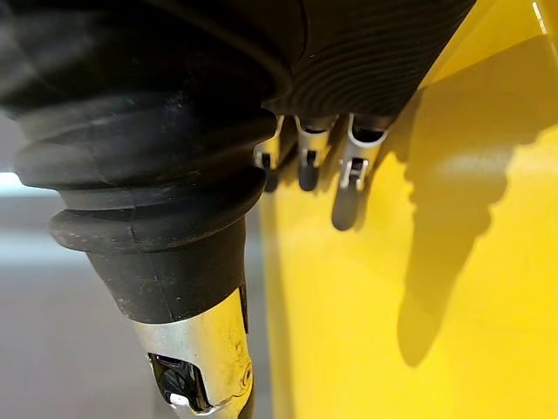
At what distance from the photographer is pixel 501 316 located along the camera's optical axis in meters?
0.116

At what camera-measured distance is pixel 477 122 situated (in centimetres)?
15.9

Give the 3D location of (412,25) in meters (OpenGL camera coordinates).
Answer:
(0.041, 0.056, -0.076)

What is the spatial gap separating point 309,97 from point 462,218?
3.81 inches

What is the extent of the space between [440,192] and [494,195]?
32 mm

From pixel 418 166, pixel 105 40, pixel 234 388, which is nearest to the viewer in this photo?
pixel 105 40

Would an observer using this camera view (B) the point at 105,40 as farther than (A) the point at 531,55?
No

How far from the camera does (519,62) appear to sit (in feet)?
0.407

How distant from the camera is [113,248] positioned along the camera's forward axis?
65 millimetres

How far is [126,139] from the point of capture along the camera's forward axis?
51mm

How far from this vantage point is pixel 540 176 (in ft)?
0.344

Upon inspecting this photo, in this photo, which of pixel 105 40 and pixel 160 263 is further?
pixel 160 263

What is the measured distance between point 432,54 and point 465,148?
0.067m

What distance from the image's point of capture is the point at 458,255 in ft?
0.433

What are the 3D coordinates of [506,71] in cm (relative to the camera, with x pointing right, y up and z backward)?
(12.1, 7.7, -13.4)

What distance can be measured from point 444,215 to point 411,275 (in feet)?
0.191

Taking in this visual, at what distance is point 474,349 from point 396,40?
14.4 cm

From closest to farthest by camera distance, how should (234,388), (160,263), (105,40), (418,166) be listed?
(105,40)
(160,263)
(234,388)
(418,166)

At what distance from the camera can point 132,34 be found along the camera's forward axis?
43 mm

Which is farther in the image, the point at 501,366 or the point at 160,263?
the point at 501,366

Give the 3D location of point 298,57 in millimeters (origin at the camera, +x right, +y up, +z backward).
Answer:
(8, 47, -76)

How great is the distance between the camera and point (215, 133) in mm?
58
